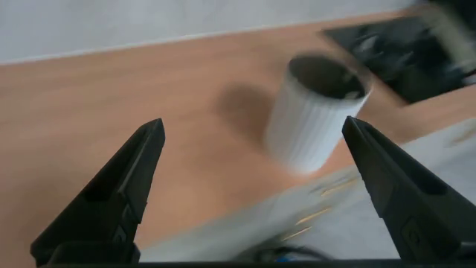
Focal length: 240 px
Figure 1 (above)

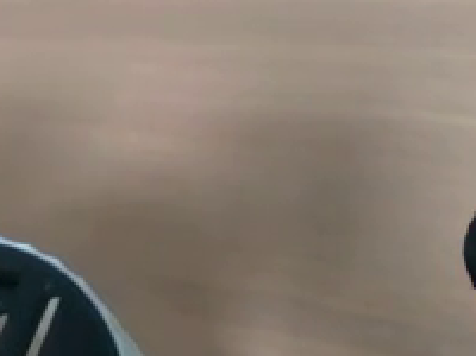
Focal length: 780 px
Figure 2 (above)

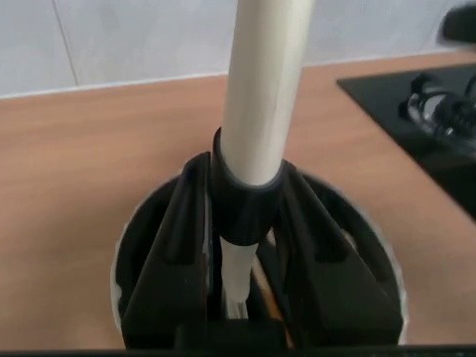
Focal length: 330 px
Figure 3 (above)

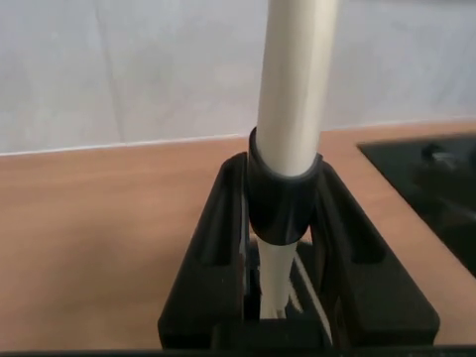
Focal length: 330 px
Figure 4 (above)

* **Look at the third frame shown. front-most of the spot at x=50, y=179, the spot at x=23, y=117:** the spot at x=50, y=179
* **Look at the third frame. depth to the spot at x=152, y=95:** 0.577 meters
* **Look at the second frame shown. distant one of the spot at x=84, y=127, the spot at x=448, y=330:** the spot at x=84, y=127
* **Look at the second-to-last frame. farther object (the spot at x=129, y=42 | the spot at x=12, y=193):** the spot at x=129, y=42
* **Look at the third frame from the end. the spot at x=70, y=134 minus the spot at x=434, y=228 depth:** 0.095 meters
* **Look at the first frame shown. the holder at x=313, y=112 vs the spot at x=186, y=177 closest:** the holder at x=313, y=112
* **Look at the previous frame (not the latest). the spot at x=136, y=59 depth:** 0.601 meters
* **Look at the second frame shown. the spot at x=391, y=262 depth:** 0.460 meters
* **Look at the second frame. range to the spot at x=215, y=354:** 0.439 meters
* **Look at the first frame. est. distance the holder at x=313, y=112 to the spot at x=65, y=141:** 0.501 meters
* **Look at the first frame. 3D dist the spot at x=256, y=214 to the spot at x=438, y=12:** 1.340 meters
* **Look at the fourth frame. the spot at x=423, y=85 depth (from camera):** 0.812 meters
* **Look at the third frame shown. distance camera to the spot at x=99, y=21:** 0.532 meters
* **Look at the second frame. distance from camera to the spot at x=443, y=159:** 0.497 meters
